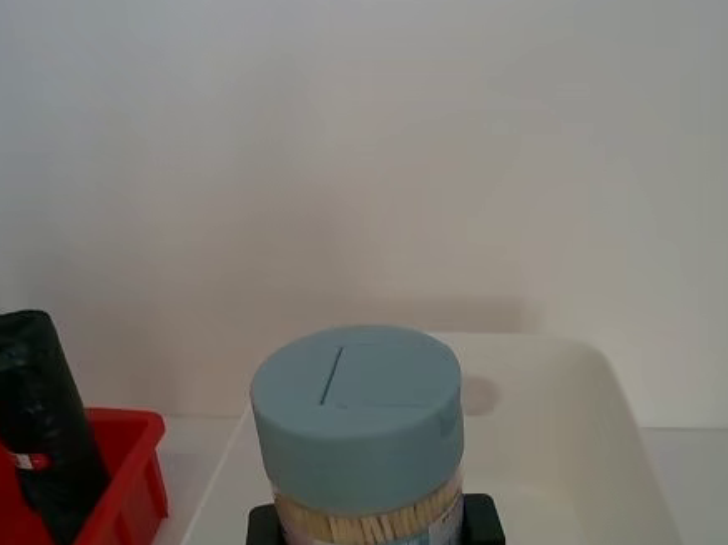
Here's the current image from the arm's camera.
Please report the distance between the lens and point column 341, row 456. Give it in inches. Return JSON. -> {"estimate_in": 4.7}
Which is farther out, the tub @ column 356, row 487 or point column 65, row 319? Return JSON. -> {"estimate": "point column 65, row 319"}
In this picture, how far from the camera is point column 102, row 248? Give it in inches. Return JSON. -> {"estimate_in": 18.9}
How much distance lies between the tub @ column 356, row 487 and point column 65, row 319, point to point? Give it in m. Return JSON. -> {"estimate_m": 0.453}
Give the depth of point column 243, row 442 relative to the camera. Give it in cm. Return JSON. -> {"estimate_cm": 32.2}
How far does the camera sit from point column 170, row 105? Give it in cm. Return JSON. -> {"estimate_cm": 43.1}
